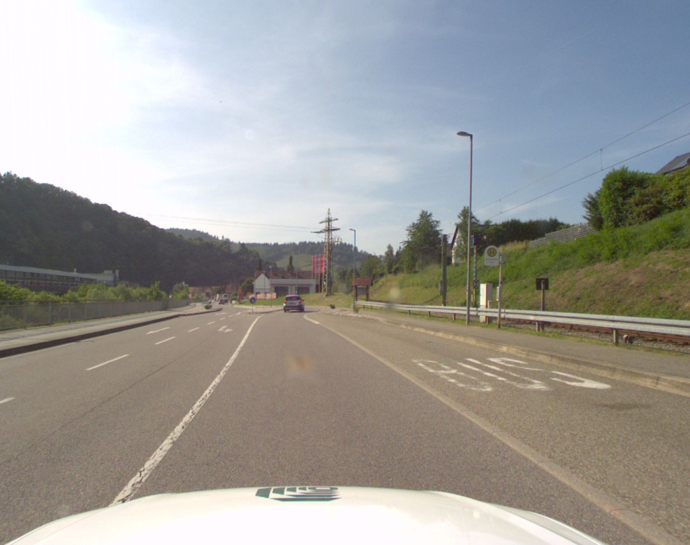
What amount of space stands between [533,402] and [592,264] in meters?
33.5

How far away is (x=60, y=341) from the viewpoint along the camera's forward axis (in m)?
16.5

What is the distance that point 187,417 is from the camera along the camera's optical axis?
6109mm

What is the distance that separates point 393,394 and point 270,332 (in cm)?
1326

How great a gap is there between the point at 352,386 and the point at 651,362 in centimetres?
552

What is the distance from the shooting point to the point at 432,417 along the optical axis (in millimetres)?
6360

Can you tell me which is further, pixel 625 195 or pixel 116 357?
pixel 625 195

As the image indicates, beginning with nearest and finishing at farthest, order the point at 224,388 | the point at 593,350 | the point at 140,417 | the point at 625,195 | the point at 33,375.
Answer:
the point at 140,417
the point at 224,388
the point at 33,375
the point at 593,350
the point at 625,195

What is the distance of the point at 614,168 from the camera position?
138ft

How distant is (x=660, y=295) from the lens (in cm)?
2567

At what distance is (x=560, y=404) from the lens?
6.99 meters

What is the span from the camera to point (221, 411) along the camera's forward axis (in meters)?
6.50

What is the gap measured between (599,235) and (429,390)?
35.2m

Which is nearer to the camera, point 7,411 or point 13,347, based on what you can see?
point 7,411

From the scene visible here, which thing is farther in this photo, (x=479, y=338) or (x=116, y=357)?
(x=479, y=338)

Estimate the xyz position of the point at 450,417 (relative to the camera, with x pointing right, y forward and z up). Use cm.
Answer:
(125, 634, -179)

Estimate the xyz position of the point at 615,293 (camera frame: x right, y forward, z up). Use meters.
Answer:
(14.70, 29.75, -1.21)

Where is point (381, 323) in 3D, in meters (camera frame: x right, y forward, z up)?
(1.66, 25.47, -2.54)

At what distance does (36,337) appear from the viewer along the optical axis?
53.0ft

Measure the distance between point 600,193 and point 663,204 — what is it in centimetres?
735

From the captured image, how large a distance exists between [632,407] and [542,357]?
193 inches

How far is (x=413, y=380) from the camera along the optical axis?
8.87 m

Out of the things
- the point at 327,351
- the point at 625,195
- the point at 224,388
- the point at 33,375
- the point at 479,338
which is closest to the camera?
the point at 224,388
